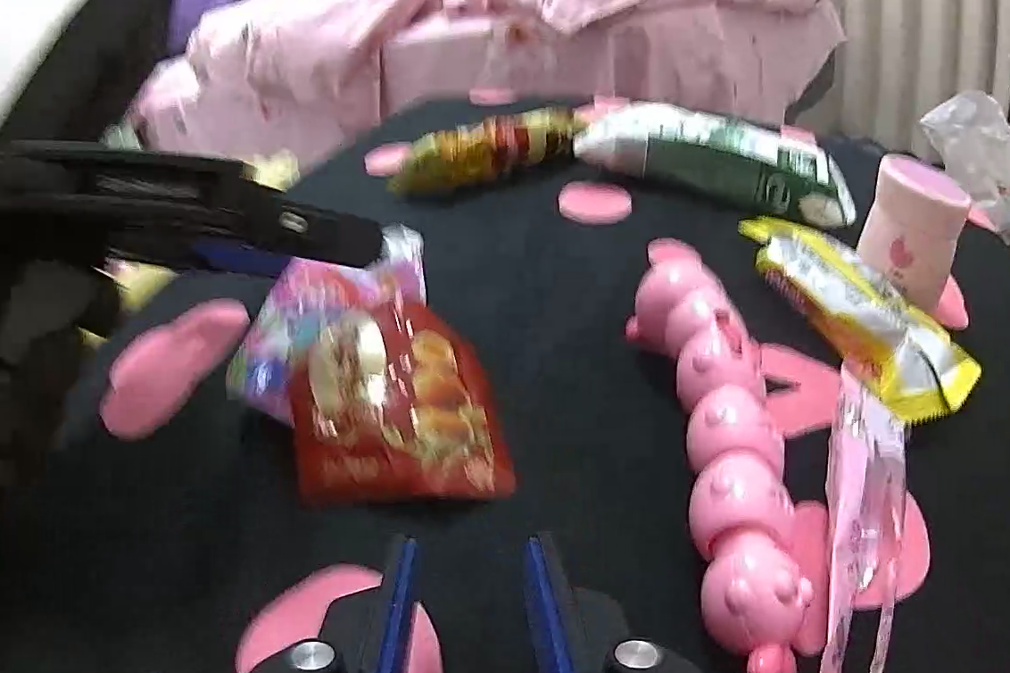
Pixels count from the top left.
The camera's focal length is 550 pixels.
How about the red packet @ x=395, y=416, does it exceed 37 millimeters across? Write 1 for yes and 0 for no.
1
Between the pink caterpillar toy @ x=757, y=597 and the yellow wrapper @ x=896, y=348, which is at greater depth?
Farther: the yellow wrapper
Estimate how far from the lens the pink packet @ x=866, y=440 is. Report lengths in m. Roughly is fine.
About 0.13 meters from the camera.
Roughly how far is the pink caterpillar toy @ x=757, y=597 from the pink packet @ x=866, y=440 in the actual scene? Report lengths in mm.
Somewhere around 68 millimeters.
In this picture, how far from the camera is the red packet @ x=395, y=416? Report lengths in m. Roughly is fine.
I'd say 0.17 meters.
